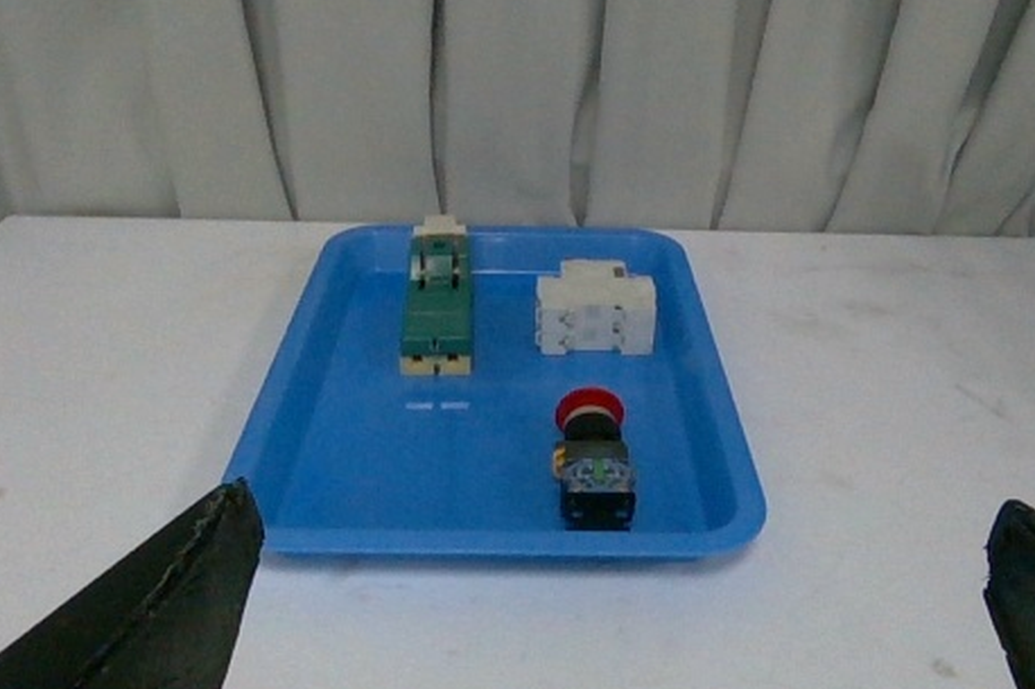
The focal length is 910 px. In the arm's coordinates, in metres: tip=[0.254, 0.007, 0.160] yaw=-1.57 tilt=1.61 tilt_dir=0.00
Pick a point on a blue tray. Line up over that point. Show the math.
Blue tray: pixel (364, 459)
Spot straight below the gripper: below the picture
Offset right in the picture: about -0.091 m
Offset up in the picture: about 0.318 m
Picture right, in the arm's axes = (cos(yaw), sin(yaw)) = (cos(-1.57), sin(-1.57)) = (0.001, -1.000)
Picture up, in the arm's axes = (-sin(yaw), cos(yaw)) = (1.000, 0.001)
Move = offset right * picture right + offset up * picture up = -0.091 * (0.001, -1.000) + 0.318 * (1.000, 0.001) = (0.318, 0.091) m
Target = tip + move = (0.254, 0.007) + (0.318, 0.091) = (0.572, 0.098) m
Distance to move = sqrt(0.318^2 + 0.091^2) = 0.331 m
Already lined up (within 0.02 m)? 0.331 >= 0.02, so no
